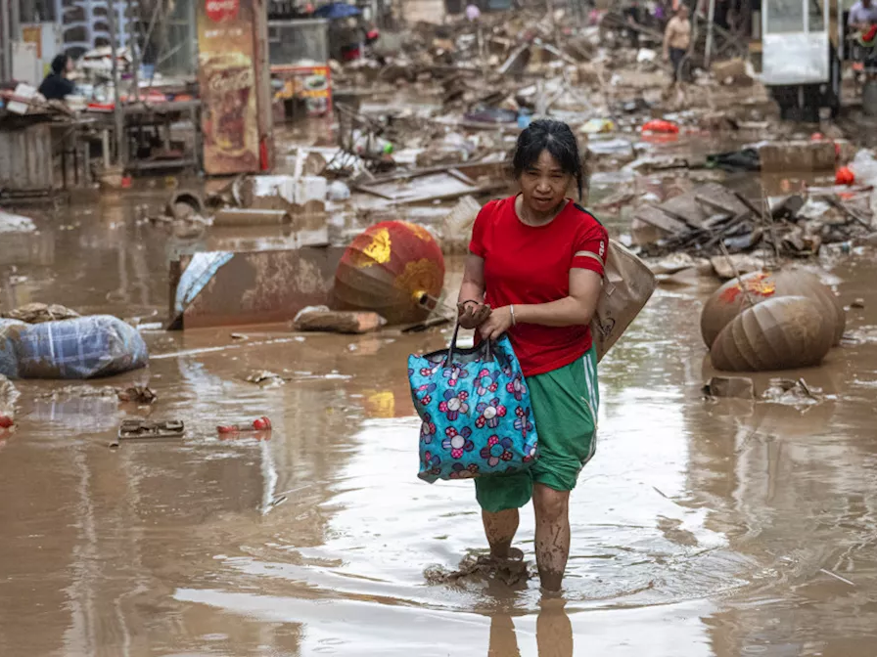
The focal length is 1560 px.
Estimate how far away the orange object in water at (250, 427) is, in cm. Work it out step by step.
Opposite edges: (215, 428), (271, 423)
Real size ~ 26.2 cm
Size in the image = sqrt((271 - 215)**2 + (428 - 423)**2) = 56 px
Distance from the camera = focal length * real size / size in the image = 1560 * 26.2 / 56 = 729.9 cm
